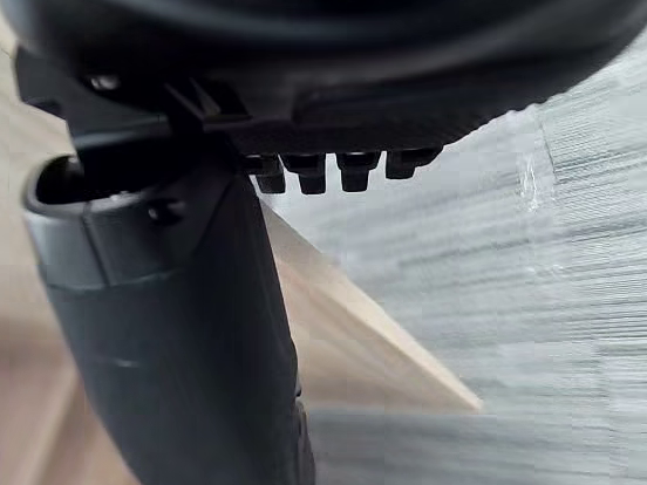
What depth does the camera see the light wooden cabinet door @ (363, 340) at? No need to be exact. About 0.18 m
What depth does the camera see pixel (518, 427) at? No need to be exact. About 0.57 m
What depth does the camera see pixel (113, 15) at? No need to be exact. About 0.04 m
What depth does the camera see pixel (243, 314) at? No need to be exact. About 0.06 m
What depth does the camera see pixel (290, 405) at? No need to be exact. About 0.08 m
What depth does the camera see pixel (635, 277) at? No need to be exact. About 0.58 m
